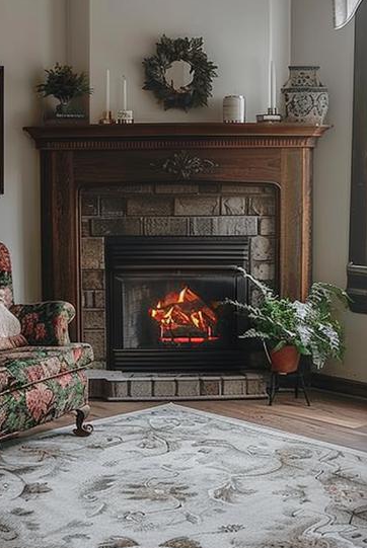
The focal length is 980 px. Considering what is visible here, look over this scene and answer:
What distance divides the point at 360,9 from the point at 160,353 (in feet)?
7.67

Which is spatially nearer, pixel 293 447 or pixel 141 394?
pixel 293 447

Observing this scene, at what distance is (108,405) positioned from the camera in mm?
5631

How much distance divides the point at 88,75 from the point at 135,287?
1.31 m

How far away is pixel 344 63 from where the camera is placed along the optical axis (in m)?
5.83

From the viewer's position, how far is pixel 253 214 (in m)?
5.94

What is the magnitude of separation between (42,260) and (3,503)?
2320mm

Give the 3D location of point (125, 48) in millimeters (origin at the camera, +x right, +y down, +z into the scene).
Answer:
(-347, -1347, 5873)

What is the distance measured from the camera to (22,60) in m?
5.86

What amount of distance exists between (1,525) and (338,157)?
3189 mm

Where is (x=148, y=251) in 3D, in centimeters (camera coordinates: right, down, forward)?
(-21, -13, 594)

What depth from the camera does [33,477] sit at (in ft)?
14.0

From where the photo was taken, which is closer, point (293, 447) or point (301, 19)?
point (293, 447)

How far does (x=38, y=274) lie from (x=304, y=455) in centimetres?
222

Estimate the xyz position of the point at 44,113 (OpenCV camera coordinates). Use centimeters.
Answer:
(-84, -97, 596)

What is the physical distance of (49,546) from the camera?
3490 millimetres

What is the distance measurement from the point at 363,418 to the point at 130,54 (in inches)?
99.5

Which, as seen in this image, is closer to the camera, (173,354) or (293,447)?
(293,447)

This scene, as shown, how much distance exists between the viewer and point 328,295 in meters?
5.94

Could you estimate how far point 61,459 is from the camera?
4545 millimetres

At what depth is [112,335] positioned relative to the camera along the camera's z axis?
5995mm
